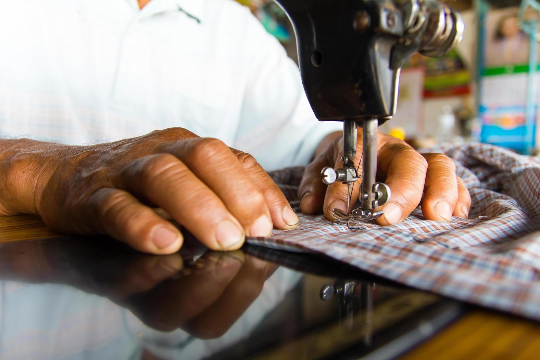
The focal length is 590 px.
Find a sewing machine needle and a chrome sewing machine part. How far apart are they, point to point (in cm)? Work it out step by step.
Sewing machine needle: at (348, 198), depth ≈ 31.7 cm
Chrome sewing machine part: at (351, 174), depth ≈ 30.6 cm
Offset in the image plane ≈ 1.3 cm
Depth offset = 31.7 - 30.6 = 1.1 cm
Distance = √(offset in the image plane² + depth offset²) = √(1.3² + 1.1²) = 1.7 cm
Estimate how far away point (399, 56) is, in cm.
28.8
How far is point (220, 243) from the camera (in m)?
0.266
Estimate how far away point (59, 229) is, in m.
0.317
